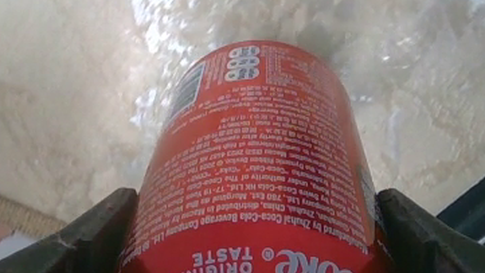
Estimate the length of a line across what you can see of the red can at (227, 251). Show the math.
Real size: about 5.6 cm
Endpoints: (122, 251), (386, 251)
Size in pixels = 386 - 122 = 264 px
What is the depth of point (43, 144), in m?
0.237
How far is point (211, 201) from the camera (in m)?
0.107
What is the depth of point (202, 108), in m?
0.139
